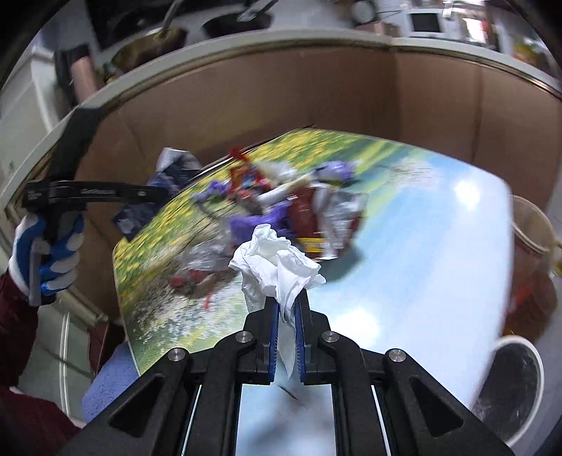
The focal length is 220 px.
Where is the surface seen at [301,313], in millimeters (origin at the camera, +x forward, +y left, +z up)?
(91, -6, -33)

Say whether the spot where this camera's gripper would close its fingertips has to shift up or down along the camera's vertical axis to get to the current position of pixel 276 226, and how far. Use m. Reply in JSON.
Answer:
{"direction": "up", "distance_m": 0.051}

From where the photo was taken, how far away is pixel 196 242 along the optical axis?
12.12 inches

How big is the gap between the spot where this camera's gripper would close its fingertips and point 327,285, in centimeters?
9.0

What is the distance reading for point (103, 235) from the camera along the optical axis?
1.661 feet

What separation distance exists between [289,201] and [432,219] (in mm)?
186

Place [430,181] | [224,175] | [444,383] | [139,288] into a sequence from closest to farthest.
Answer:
[444,383], [139,288], [430,181], [224,175]

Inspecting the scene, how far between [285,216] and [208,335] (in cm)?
15.3

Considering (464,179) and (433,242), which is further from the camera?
(464,179)

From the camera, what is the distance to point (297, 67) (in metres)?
0.56

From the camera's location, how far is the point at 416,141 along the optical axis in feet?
3.05

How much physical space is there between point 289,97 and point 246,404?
780mm

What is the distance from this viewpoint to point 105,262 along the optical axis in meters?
0.54

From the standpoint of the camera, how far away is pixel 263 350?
0.07 meters

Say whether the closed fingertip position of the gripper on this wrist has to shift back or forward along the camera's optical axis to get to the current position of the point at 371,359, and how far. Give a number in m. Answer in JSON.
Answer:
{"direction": "back", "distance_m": 0.064}

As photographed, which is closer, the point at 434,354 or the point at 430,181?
the point at 434,354

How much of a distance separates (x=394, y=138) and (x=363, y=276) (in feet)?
3.69

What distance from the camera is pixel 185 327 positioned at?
0.20 meters

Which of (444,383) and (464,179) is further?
(464,179)

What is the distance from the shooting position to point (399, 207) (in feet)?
0.87

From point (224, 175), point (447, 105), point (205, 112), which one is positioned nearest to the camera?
point (224, 175)

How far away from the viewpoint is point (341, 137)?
1.590 feet

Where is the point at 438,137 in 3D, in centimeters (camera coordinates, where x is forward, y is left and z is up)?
(79.6, -75.6, 50.7)

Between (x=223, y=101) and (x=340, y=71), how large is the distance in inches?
18.95

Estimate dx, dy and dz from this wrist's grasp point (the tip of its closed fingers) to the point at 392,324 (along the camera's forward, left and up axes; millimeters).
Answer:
(33, -92, -38)

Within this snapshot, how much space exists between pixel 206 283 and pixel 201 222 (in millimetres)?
140

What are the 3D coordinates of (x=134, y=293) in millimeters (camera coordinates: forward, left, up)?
(256, 225, -81)
